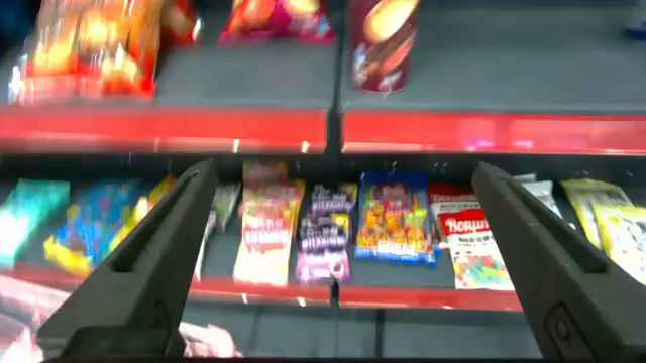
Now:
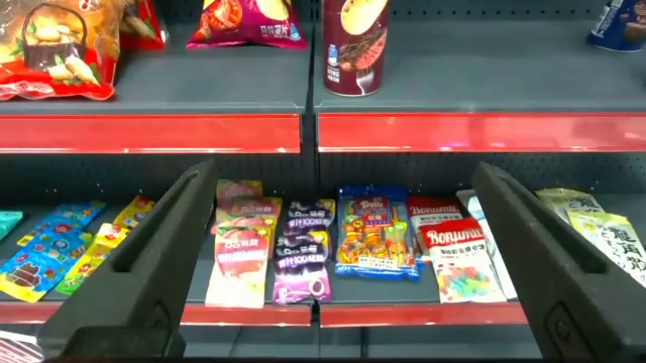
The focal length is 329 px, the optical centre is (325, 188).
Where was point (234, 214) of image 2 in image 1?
[260, 194]
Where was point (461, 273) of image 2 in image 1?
[478, 261]
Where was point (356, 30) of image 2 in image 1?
[385, 33]
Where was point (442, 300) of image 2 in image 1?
[457, 286]
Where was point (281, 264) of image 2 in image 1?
[303, 244]
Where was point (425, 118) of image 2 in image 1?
[448, 119]
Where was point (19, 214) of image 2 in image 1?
[67, 184]
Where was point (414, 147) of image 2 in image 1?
[437, 145]
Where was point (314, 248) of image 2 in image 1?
[335, 230]
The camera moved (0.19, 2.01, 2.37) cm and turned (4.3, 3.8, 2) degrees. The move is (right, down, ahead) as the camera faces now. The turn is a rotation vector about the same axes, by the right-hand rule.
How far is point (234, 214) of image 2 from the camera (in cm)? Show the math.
Same point in image 1: (260, 194)
Lens distortion: small
With the camera's turn undone = (260, 194) rotated by (-4.3, -3.8, -2) degrees = (237, 222)
Parallax in y = 222 - 214 = 8 px, too small to triangulate
Depth by eye: about 74.7 cm
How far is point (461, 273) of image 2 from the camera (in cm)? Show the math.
Same point in image 1: (478, 261)
Lens distortion: small
With the camera's turn undone = (478, 261) rotated by (-4.3, -3.8, -2) degrees = (458, 280)
Parallax in y = 280 - 273 = 7 px, too small to triangulate
Depth by eye: about 64.2 cm
